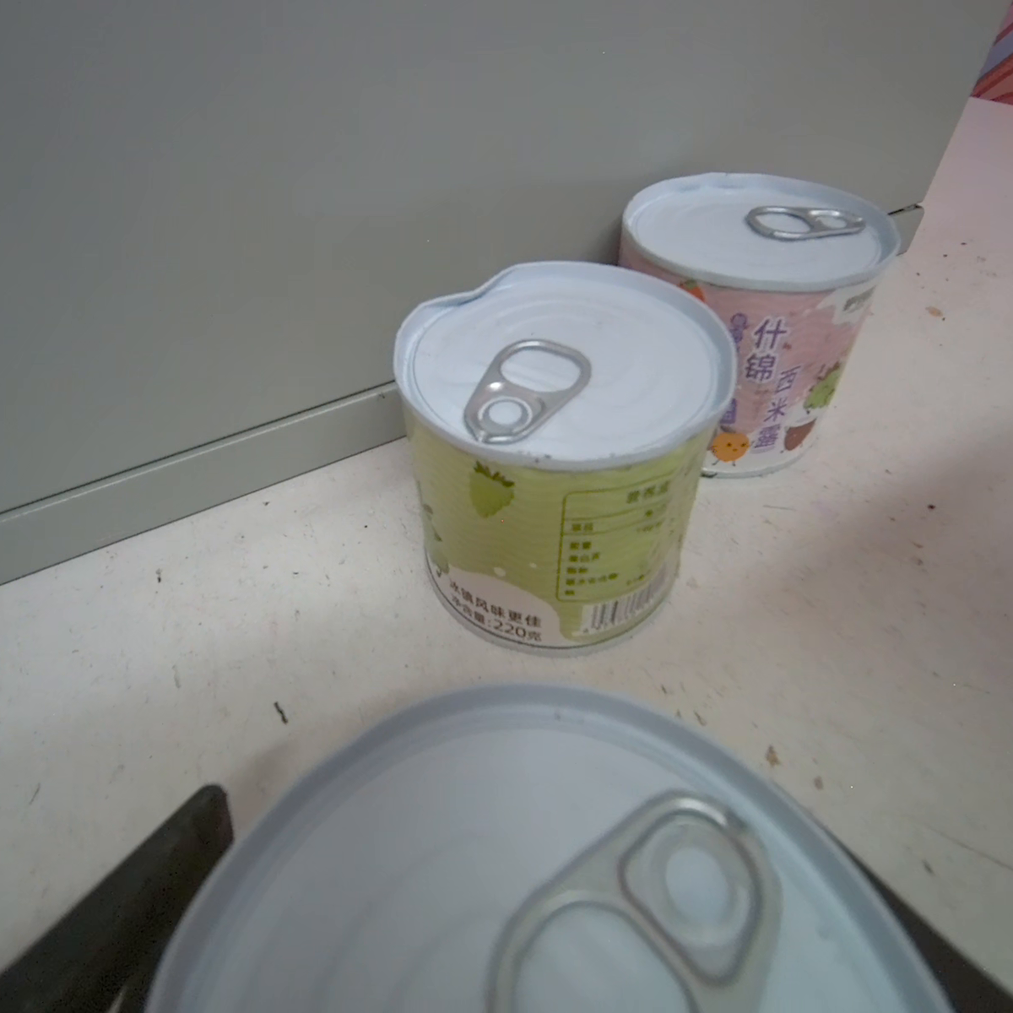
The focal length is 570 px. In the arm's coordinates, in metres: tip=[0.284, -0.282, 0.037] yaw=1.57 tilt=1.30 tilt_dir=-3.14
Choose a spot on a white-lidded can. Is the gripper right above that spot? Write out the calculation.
White-lidded can: pixel (564, 374)
Where the gripper would land: (480, 880)
Error right in the picture ≈ 0.020 m
Error up in the picture ≈ 0.072 m
Picture right, in the arm's axes = (cos(yaw), sin(yaw)) = (cos(1.57), sin(1.57)) = (0.001, 1.000)
Picture up, in the arm's axes = (-sin(yaw), cos(yaw)) = (-1.000, 0.001)
Move = error right × picture right + error up × picture up = 0.020 × (0.001, 1.000) + 0.072 × (-1.000, 0.001) = (-0.072, 0.020) m
Goal = tip + move = (0.284, -0.282) + (-0.072, 0.020) = (0.212, -0.262) m
Distance to move = √((-0.072)² + 0.020²) = 0.075 m
Lined up (within 0.02 m)? 0.075 ≥ 0.02, so no
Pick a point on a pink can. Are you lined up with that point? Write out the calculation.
Pink can: pixel (777, 247)
Where the gripper would land: (480, 880)
Error right in the picture ≈ 0.085 m
Error up in the picture ≈ 0.124 m
Picture right, in the arm's axes = (cos(yaw), sin(yaw)) = (cos(1.57), sin(1.57)) = (0.001, 1.000)
Picture up, in the arm's axes = (-sin(yaw), cos(yaw)) = (-1.000, 0.001)
Move = error right × picture right + error up × picture up = 0.085 × (0.001, 1.000) + 0.124 × (-1.000, 0.001) = (-0.124, 0.085) m
Goal = tip + move = (0.284, -0.282) + (-0.124, 0.085) = (0.160, -0.197) m
Distance to move = √((-0.124)² + 0.085²) = 0.150 m
Lined up (within 0.02 m)? 0.150 ≥ 0.02, so no
